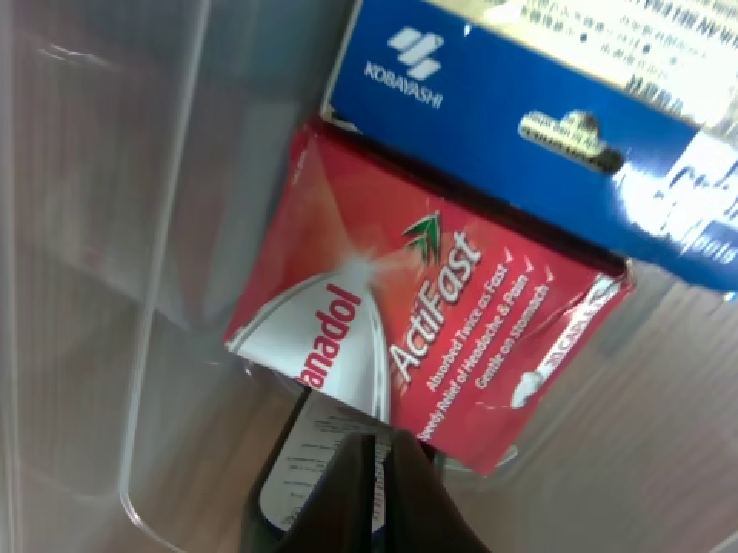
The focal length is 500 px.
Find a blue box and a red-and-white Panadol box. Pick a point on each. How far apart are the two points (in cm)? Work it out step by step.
Blue box: at (454, 97), depth: about 10.1 cm
Red-and-white Panadol box: at (414, 307), depth: about 11.7 cm
Difference across the image: about 4.4 cm
Depth difference = 11.7 - 10.1 = 1.6 cm
Straight-line distance = sqrt(difference across the image^2 + depth difference^2) = sqrt(4.4^2 + 1.6^2) = 4.7 cm
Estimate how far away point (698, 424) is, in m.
0.158
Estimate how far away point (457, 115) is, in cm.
10.2
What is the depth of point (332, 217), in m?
0.114
